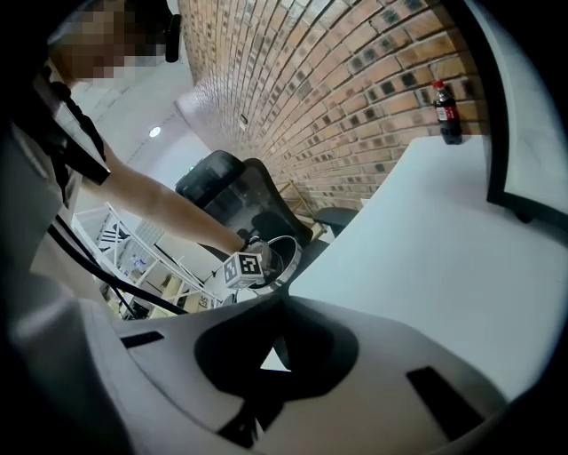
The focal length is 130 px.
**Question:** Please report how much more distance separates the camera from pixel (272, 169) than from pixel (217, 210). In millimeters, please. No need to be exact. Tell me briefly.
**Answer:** It's 959 millimeters deeper.

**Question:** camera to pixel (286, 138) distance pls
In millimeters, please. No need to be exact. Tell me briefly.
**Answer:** Approximately 873 millimeters.

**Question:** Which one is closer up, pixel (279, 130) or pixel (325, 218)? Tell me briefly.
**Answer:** Should be pixel (325, 218).

